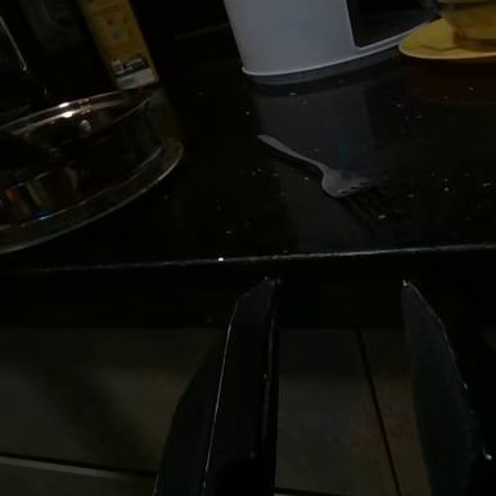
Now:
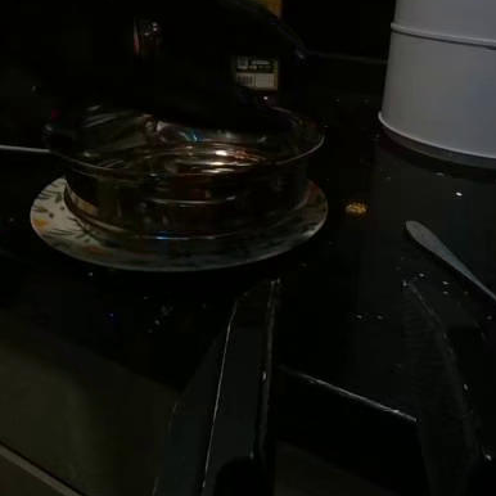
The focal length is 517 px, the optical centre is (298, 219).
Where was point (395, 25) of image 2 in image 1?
out of view
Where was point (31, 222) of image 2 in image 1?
out of view
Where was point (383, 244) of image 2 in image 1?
[231, 160]
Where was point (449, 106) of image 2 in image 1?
[282, 34]
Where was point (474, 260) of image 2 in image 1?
[304, 144]
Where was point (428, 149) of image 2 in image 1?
[283, 78]
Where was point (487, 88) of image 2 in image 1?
[304, 6]
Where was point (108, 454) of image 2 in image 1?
[92, 418]
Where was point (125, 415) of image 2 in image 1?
[85, 377]
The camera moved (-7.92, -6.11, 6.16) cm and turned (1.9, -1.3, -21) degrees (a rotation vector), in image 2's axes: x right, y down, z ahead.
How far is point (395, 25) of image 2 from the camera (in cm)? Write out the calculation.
Match in image 1: out of view, so can't triangulate
Depth ≈ 53.8 cm
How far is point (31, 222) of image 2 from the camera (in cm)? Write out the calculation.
Match in image 1: out of view, so can't triangulate
Depth ≈ 31.0 cm
